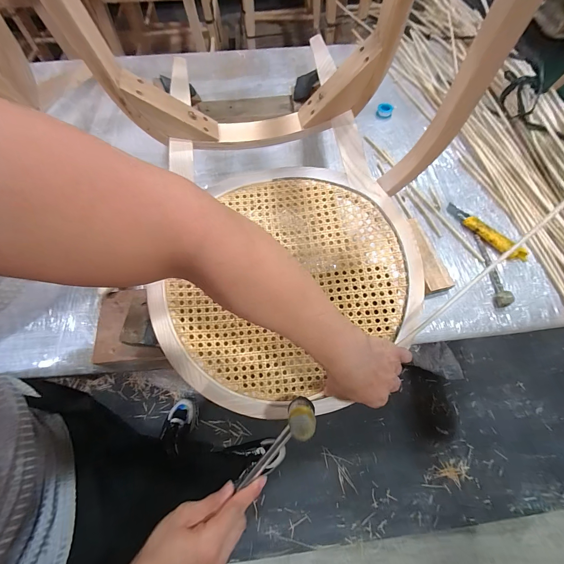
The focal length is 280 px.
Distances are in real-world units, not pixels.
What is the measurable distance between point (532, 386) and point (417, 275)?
1.184 meters

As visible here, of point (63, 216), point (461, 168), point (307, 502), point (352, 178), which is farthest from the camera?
point (307, 502)

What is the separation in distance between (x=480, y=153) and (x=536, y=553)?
1.329 metres

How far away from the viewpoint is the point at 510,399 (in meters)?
1.171

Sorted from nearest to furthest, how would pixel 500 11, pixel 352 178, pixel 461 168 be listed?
pixel 500 11, pixel 352 178, pixel 461 168

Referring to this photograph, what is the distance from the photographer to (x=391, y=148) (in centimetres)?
72.2

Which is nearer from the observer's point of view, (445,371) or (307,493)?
(307,493)

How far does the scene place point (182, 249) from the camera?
8.06 inches

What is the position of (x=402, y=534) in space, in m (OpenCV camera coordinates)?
(0.417, 0.876, 0.987)

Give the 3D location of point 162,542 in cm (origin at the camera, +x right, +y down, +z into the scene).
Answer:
(-13.6, 29.5, 32.2)

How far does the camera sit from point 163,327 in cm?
45.3

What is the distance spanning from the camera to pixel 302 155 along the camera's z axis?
2.395 ft

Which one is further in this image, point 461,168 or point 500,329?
point 461,168

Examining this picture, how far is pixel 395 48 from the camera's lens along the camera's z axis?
18.08 inches

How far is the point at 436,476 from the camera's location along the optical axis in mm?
1050

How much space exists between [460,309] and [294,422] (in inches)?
15.60

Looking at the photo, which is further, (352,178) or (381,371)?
(352,178)

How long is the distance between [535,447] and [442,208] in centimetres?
111.4

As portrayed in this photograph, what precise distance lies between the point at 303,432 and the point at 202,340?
0.699 feet

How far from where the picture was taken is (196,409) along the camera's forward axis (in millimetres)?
1165

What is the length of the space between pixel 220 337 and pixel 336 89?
1.612 feet

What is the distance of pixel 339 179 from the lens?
20.71 inches

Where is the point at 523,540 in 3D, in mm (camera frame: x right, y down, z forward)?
(831, 890, 979)
